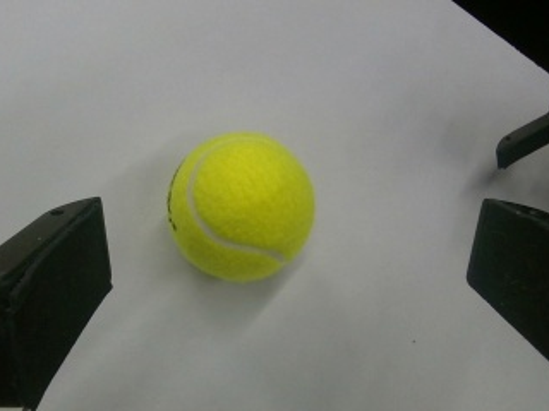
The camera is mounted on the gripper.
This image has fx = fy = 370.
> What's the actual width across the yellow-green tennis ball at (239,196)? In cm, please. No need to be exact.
6 centimetres
